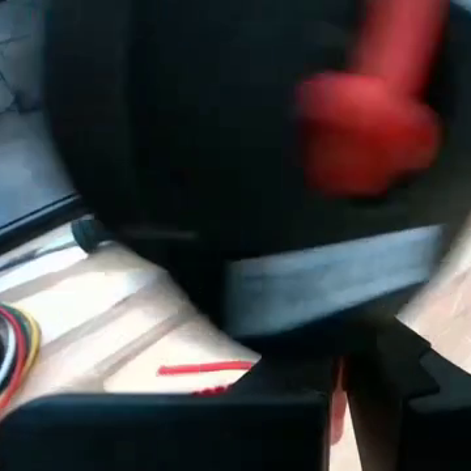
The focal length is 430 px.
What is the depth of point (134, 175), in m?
0.049
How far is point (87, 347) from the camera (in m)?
0.315
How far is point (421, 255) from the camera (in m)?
0.063
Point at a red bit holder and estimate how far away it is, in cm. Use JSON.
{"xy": [370, 124], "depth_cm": 5.1}
